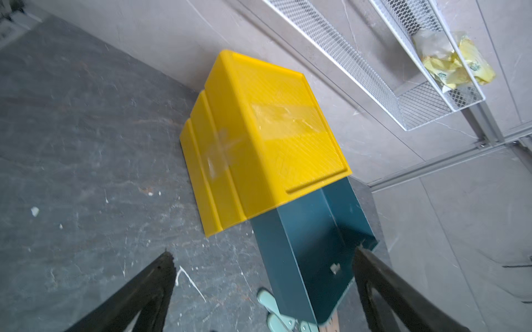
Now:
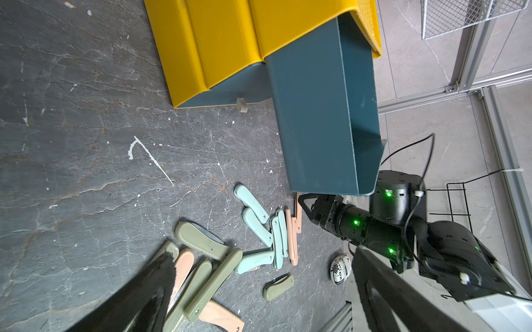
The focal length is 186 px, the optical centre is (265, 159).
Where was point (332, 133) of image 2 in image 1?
[291, 274]
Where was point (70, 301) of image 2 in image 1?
out of view
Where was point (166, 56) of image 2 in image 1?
[200, 205]
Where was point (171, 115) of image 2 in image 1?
[204, 242]
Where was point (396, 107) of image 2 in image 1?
[429, 169]
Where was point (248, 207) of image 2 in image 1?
[271, 313]
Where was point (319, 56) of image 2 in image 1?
[273, 224]
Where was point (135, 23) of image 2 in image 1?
[183, 187]
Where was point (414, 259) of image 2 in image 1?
out of view
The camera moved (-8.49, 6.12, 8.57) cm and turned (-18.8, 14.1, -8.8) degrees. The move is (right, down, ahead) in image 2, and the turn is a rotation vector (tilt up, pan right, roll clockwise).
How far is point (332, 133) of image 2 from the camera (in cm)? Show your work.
In image 1: (291, 274)
Lens distortion: small, but non-square pixels can throw off triangulation
Depth by eye ≈ 13.5 cm
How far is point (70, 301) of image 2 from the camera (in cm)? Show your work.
In image 1: out of view, so can't triangulate
Depth by eye ≈ 15.9 cm
